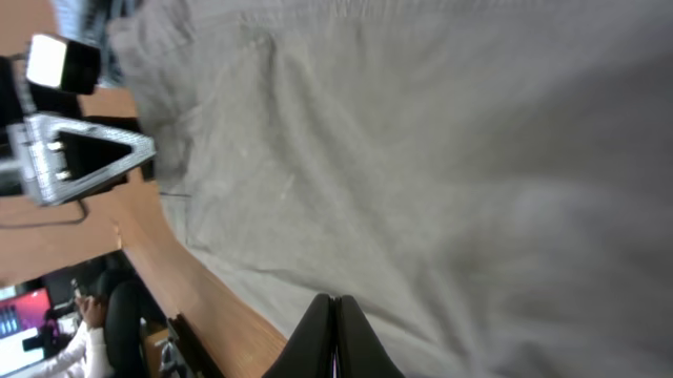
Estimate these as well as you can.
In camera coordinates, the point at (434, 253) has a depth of 16.3 cm.
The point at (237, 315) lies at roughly 35.6 cm from the camera.
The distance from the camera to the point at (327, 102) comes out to 20.0 cm.
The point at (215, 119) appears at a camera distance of 29.8 cm.
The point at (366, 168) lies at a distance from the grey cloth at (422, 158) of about 3.6 cm.
